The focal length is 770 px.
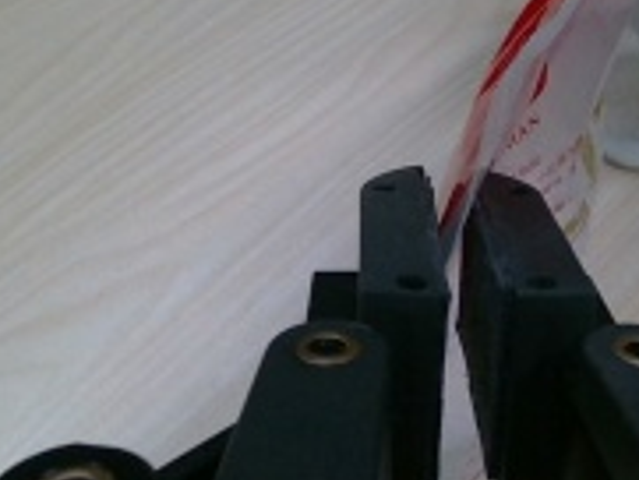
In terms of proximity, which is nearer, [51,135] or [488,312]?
[488,312]

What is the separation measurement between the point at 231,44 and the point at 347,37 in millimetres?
56

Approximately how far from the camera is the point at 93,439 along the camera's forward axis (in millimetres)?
265

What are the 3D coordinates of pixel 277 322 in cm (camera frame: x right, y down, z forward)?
(-1.5, 3.1, 28.8)

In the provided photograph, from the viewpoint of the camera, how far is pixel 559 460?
81 mm

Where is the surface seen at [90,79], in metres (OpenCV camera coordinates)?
(-0.102, -0.072, 0.356)

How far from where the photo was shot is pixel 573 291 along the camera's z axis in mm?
80

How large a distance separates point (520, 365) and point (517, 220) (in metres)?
0.024

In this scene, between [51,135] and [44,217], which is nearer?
[44,217]

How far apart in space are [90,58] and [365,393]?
328 mm

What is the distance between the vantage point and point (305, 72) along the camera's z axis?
359 millimetres

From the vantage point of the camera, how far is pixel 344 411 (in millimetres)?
67

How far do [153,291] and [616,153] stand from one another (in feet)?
0.658

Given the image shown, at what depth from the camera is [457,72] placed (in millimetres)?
359

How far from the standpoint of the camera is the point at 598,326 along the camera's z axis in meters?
0.080

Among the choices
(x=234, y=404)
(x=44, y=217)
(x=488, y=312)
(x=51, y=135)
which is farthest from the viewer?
(x=51, y=135)

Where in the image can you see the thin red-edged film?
(556, 44)

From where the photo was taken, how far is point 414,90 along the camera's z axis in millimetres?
352
